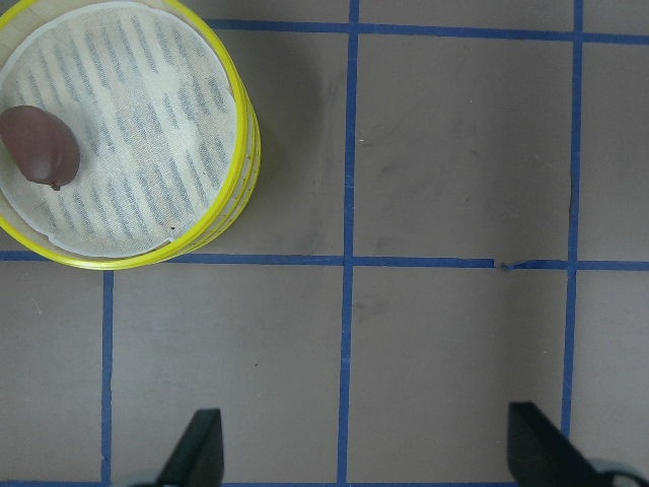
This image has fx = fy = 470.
Q: which is nearer, the surface at (200, 67) or the surface at (296, 219)
A: The surface at (200, 67) is nearer the lens.
Q: Camera distance of the surface at (456, 261) (centimetres)?
A: The depth is 48.6 cm.
Q: what's the real distance the surface at (296, 219) to the surface at (456, 261)
Answer in centimetres.
A: That's roughly 17.1 cm.
Q: In this picture, how far from the camera is the surface at (507, 70) (centimetres)?
A: Maybe 48.1 cm.
Q: Distance of the surface at (558, 385) from the lens (centimetres)?
A: Maybe 49.5 cm.
Q: If you stretched a string from the surface at (279, 94) straight to the surface at (558, 385), how long would it be (centimetres)?
A: Somewhere around 42.0 cm.
Q: Measure the straight-line distance from the surface at (507, 70) to the surface at (200, 67). Answer in centimetres.
A: Estimated: 30.6 cm.
Q: The surface at (456, 162): more than 80 cm from the lens or not? (yes/no)
A: No
